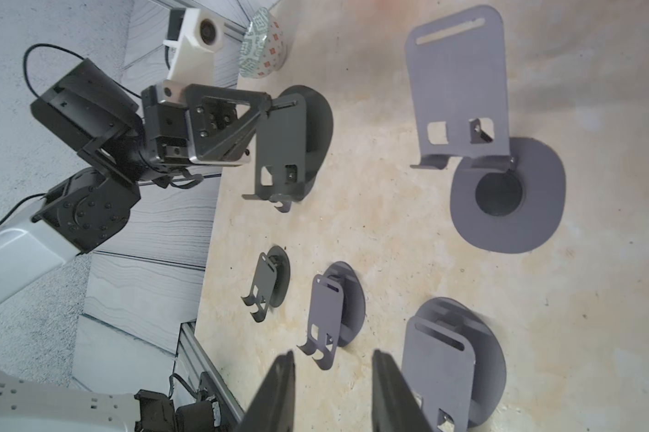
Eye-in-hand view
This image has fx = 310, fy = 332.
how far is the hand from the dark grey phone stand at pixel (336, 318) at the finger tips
24.5 centimetres.
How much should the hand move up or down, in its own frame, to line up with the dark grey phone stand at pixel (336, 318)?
Down 17.5 centimetres.
